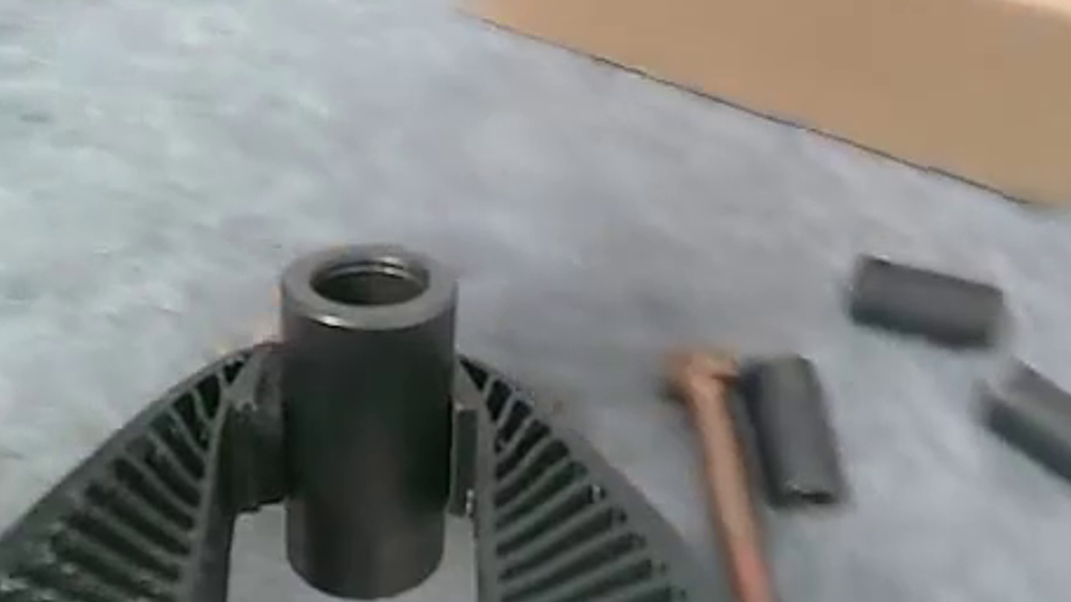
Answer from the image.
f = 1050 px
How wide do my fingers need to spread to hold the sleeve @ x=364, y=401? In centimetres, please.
Around 2.0 cm

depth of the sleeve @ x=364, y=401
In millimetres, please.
Around 115 mm

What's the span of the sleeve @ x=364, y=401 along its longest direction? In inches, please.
Around 1.7 in

